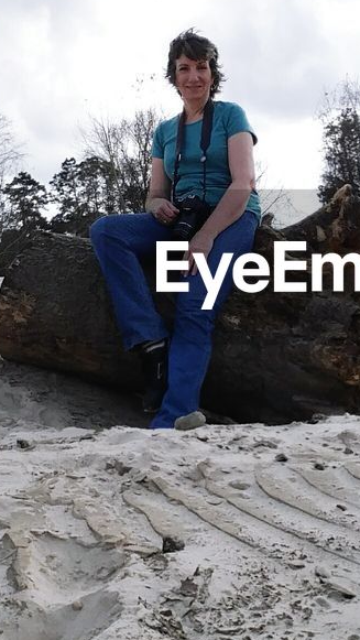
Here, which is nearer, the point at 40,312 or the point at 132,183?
the point at 40,312

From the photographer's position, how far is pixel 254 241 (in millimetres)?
4505

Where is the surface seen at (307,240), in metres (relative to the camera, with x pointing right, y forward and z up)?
(0.72, 4.62, 0.45)

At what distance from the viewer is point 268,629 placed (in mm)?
1962

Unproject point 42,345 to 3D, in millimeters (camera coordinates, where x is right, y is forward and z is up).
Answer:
(-769, 4703, -136)

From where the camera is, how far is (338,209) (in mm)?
4688

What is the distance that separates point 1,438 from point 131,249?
1.21 m

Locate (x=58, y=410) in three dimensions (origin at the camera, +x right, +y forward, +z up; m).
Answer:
(-0.65, 4.51, -0.48)

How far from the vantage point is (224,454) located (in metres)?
3.03

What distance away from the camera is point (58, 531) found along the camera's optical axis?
8.06ft

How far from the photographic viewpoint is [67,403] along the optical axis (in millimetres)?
4602

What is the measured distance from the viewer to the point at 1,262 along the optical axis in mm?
24722

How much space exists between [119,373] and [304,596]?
2655mm

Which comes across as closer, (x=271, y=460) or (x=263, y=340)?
(x=271, y=460)

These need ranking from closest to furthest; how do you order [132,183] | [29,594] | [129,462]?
1. [29,594]
2. [129,462]
3. [132,183]

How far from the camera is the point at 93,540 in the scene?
7.89 feet

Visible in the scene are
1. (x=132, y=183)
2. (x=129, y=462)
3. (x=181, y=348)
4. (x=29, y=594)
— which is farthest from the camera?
(x=132, y=183)

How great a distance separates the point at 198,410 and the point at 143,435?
74 cm

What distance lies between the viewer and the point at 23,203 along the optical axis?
95.1ft

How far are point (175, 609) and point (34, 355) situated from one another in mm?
2911

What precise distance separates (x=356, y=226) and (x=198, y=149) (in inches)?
41.5

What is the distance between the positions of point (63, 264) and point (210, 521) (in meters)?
2.50

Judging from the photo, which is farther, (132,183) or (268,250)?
(132,183)
